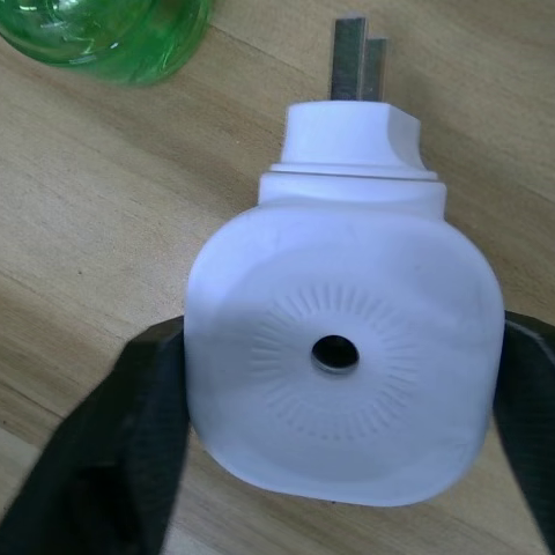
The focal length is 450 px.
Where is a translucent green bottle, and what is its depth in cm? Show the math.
Location: (120, 41)
Edges: (8, 42), (198, 42)
Size in pixels = 198 - 8 = 190 px
Physical size: about 4.0 cm
Depth = focal length * physical size / size in pixels = 450 * 4.0 / 190 = 9.5 cm
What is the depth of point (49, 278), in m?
0.130
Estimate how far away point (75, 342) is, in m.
0.133
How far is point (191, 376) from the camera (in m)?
0.086
